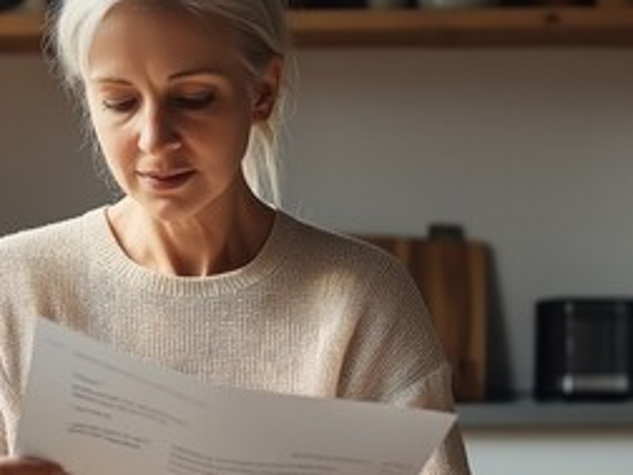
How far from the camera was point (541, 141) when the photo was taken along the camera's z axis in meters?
3.57

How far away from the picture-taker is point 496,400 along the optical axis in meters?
3.42

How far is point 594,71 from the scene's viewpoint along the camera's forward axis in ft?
11.7

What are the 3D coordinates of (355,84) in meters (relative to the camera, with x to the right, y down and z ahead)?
(0.06, -0.25, 3.57)

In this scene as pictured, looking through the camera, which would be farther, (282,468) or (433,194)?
(433,194)

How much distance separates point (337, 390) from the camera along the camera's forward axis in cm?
164

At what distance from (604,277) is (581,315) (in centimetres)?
20

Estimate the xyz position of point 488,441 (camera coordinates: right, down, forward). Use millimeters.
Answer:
(231, 274, 2984)

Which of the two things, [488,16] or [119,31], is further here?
[488,16]

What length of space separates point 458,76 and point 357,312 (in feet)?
6.41

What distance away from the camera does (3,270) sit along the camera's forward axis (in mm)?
1653

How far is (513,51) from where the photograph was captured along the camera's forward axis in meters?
3.57

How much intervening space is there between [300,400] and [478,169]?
89.1 inches

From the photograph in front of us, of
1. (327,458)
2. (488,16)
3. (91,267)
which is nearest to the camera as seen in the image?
(327,458)

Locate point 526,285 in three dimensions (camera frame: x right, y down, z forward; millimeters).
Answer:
(336, 77, 3567)

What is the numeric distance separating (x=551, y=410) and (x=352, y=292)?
136cm

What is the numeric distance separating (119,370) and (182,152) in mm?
261

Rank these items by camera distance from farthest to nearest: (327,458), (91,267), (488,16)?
(488,16)
(91,267)
(327,458)

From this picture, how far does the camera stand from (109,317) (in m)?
1.64

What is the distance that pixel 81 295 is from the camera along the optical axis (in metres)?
1.65

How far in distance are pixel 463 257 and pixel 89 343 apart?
2.24 m

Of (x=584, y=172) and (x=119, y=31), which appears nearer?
(x=119, y=31)

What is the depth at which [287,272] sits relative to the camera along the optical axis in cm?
167
